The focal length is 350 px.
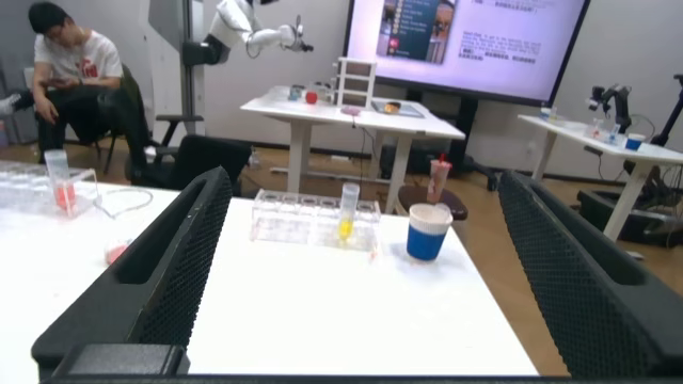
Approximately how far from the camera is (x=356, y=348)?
44.9 centimetres

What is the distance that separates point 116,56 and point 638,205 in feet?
13.094

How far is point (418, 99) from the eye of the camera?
10.521 ft

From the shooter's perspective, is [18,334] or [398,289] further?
[398,289]

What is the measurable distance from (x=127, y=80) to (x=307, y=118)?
162.2 cm

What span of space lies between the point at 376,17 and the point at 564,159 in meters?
2.513

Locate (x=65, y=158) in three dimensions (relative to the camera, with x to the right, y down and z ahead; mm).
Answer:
(-496, -68, 622)

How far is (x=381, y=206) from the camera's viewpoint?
101.84 inches

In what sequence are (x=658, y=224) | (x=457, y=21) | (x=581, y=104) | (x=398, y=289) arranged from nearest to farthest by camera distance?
(x=398, y=289)
(x=658, y=224)
(x=457, y=21)
(x=581, y=104)

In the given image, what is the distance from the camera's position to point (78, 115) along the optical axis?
2274mm

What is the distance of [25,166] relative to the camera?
2.223ft

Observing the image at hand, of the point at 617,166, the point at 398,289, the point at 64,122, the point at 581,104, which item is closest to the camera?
the point at 398,289

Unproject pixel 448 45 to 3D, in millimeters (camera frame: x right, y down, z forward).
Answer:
(929, -1273, 2910)

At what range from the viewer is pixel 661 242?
2480 mm

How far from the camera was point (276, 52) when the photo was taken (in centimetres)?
324.4

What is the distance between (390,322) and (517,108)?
3568 millimetres

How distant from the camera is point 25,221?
2.048ft

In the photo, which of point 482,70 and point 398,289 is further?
point 482,70

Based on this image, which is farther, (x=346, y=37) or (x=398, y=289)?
(x=346, y=37)

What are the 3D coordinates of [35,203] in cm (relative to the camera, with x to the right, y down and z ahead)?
(-58.1, 1.4, 65.6)

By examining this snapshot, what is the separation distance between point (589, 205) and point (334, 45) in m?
2.498

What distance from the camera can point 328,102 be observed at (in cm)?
227.8

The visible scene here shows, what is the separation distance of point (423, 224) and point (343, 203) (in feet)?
0.483
